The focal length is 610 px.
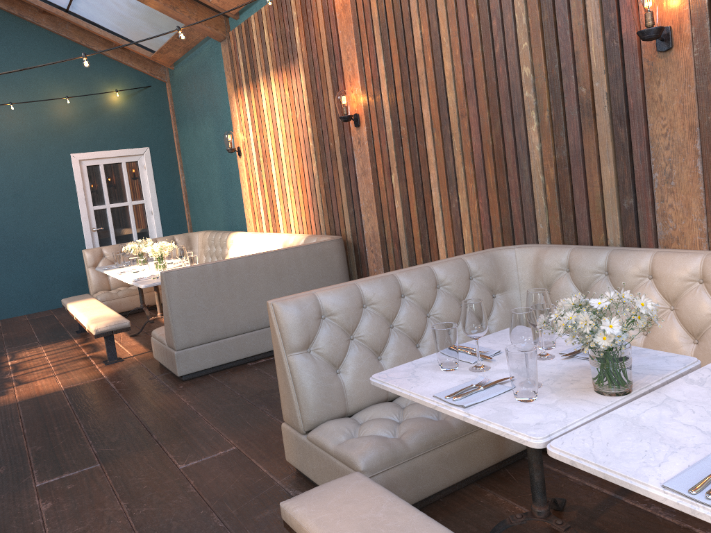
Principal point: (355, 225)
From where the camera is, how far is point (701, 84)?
2.77 meters

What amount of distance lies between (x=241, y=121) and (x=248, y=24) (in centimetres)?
114

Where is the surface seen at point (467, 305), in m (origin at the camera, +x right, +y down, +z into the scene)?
(0.39, 0.28, 2.11)

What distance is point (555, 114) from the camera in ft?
11.4

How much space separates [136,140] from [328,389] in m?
7.74

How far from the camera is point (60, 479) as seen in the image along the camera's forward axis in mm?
3256

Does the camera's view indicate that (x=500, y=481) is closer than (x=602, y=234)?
Yes

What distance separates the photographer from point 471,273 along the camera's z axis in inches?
137

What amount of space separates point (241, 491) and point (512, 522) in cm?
133

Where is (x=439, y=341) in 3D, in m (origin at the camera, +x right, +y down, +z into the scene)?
(0.30, 0.41, 2.16)

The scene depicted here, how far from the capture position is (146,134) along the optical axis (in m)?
9.60

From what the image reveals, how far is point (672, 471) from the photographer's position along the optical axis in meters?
1.35

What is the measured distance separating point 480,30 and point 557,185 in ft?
3.66

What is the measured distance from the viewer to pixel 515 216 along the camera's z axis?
385 centimetres

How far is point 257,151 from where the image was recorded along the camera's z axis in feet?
23.3

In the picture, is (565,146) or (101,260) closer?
(565,146)

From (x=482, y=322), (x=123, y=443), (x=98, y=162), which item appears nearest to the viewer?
(x=482, y=322)

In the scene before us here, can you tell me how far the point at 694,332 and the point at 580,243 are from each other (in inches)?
34.8

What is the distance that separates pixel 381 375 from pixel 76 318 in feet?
15.8

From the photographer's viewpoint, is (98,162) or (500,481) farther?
(98,162)

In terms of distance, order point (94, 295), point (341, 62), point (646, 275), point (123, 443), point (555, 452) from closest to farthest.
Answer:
point (555, 452), point (646, 275), point (123, 443), point (341, 62), point (94, 295)

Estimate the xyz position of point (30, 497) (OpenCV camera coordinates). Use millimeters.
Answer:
(-1630, 1371, 3084)

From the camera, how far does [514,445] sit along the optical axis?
2.76 m
